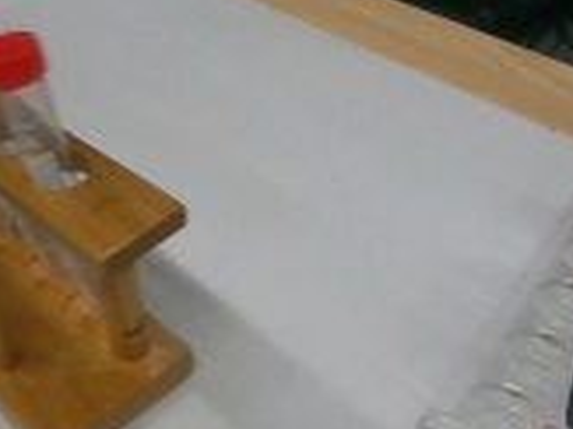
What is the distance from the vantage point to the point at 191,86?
1.493 feet

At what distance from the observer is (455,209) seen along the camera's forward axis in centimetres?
38.1

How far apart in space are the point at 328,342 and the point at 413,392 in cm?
3.7

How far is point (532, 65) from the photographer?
52.1 centimetres

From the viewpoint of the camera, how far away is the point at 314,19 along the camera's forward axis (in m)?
0.562

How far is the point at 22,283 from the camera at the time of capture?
1.009ft

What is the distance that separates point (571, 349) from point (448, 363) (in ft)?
0.280

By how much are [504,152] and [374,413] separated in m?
0.177

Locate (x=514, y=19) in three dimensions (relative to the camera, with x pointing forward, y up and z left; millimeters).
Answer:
(1690, 392, -445)

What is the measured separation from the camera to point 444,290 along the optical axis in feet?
1.119

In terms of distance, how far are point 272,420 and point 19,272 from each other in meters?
0.122

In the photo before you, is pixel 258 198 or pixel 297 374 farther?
pixel 258 198

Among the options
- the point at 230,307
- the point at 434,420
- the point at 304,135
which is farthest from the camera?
the point at 304,135

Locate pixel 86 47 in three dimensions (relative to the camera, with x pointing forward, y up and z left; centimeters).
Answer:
(48.8, 11.0, 13.1)

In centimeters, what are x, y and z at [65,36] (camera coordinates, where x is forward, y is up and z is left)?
(49.8, 12.0, 14.8)

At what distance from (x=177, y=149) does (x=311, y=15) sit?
20.5cm

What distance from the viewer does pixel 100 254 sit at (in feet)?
0.736

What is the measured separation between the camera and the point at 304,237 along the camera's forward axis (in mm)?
362

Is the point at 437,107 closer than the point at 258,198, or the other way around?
the point at 258,198

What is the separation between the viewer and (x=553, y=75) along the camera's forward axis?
514 millimetres

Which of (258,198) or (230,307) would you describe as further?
(258,198)

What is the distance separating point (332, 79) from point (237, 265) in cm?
16.4

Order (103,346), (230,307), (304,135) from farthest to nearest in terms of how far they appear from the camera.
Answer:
(304,135) > (230,307) > (103,346)
